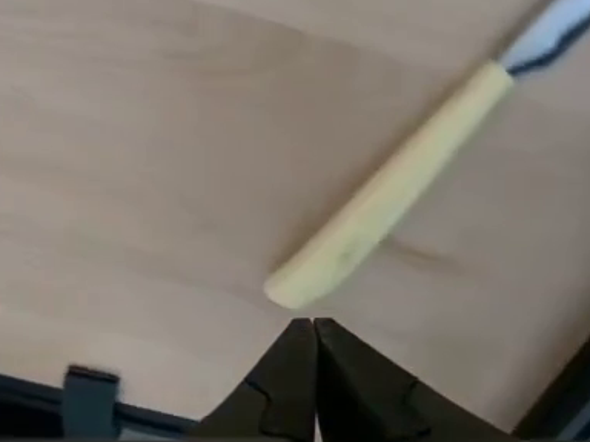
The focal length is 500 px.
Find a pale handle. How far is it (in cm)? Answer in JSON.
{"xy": [363, 221], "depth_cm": 18.3}
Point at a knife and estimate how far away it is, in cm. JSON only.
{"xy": [329, 257], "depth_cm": 19.3}
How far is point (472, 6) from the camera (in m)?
0.143
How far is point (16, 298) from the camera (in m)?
0.217
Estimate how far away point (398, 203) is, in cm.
17.8
